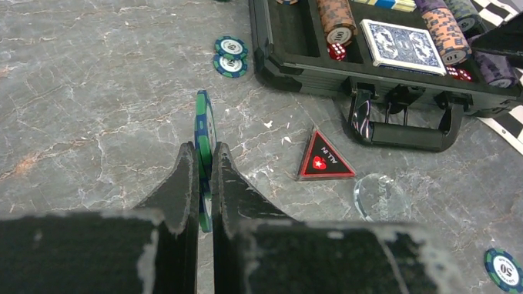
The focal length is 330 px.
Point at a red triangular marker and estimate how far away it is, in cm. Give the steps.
Location: (323, 165)
Endpoints: (324, 137), (326, 179)
Size in the image = √((326 − 324)² + (179 − 137)²) = 42 px
Real size ≈ 4.5 cm
Distance from the camera = focal length × real size / size in the image = 330 × 4.5 / 42 = 35.4 cm
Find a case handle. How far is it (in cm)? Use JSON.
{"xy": [373, 132], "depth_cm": 35.5}
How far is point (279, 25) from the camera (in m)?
0.367
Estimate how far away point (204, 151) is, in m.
0.131
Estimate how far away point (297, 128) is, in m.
0.360
